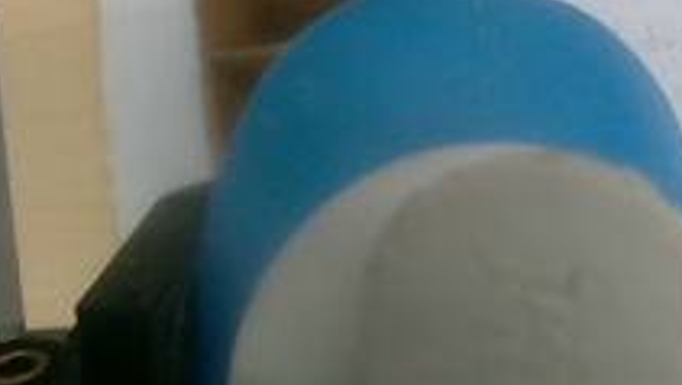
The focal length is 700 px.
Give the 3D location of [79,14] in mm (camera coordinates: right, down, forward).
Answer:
(-180, -122, 482)

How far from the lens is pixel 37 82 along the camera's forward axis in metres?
0.488

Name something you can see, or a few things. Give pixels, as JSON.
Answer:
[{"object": "white cap", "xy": [509, 360]}]

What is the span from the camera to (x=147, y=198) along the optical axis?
0.465m

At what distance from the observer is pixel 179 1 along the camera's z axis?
0.462 meters

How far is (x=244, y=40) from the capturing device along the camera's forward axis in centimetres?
34.6

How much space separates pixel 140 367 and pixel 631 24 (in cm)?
40.9

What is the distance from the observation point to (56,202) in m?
0.487

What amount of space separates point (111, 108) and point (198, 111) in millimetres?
62

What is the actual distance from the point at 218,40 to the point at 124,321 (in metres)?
0.242

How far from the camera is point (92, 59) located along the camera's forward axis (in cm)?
48.1

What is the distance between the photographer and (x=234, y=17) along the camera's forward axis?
0.332 metres

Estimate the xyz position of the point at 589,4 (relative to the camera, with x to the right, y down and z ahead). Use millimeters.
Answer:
(150, -113, 417)

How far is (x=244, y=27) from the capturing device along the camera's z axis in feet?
1.147

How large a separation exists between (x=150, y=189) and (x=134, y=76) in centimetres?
7.6
